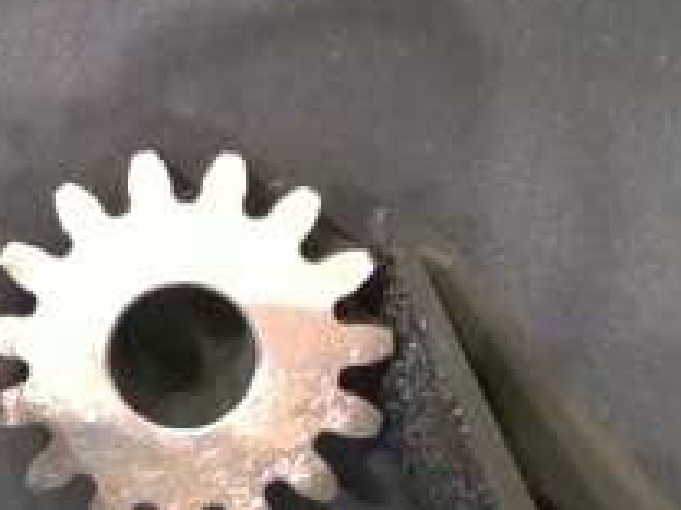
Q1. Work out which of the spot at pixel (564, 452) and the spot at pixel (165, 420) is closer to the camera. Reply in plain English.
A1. Should be the spot at pixel (564, 452).

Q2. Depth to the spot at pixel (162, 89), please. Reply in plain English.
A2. Approximately 4.9 in.

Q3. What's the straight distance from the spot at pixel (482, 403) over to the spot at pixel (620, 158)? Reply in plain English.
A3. It comes to 2.0 in.

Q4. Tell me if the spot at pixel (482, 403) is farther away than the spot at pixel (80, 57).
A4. No.

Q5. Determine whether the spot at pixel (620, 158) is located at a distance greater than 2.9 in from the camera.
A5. Yes.

